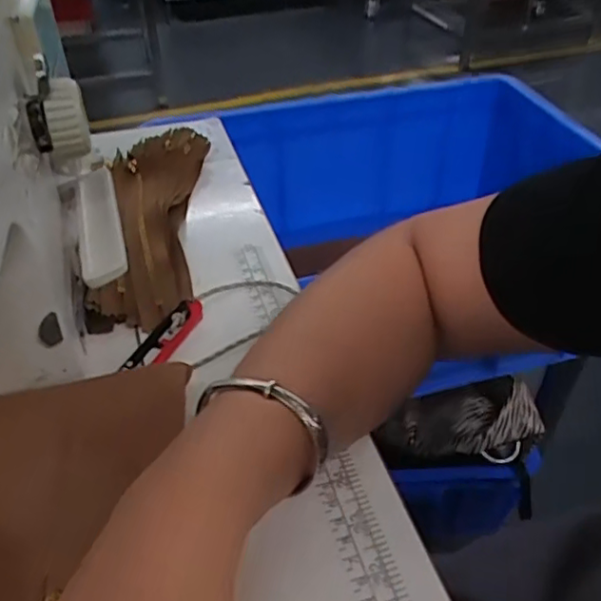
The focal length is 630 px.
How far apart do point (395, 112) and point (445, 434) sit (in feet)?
1.431

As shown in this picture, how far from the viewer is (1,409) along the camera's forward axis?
0.300m

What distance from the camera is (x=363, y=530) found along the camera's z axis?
30.2 centimetres

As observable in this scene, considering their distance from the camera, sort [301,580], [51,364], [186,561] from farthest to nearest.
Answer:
[51,364]
[301,580]
[186,561]

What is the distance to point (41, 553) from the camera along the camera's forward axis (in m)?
0.275

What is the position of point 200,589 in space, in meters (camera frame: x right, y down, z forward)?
(-0.032, 0.091, 0.198)

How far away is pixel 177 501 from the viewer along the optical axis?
21.5 centimetres

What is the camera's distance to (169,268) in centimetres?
42.3

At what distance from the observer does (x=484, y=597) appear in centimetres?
44.2

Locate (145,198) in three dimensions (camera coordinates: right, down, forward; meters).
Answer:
(-0.117, -0.077, 0.477)

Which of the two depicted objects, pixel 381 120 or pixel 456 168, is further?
pixel 456 168

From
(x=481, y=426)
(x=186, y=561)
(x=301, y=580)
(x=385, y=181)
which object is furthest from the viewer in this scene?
(x=385, y=181)

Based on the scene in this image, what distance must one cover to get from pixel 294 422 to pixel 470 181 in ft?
3.072

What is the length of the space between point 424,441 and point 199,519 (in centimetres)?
63.4

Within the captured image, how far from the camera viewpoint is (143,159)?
1.669ft

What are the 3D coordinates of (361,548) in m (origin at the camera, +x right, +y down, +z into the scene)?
(0.029, 0.116, 0.295)

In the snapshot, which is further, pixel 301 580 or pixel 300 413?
pixel 301 580

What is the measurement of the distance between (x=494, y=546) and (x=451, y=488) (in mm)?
337

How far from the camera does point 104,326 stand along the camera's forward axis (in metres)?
0.395

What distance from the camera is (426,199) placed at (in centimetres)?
111.4

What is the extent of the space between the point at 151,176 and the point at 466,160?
66.4 cm

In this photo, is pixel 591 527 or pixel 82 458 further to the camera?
pixel 591 527

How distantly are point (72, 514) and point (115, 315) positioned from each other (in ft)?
0.473
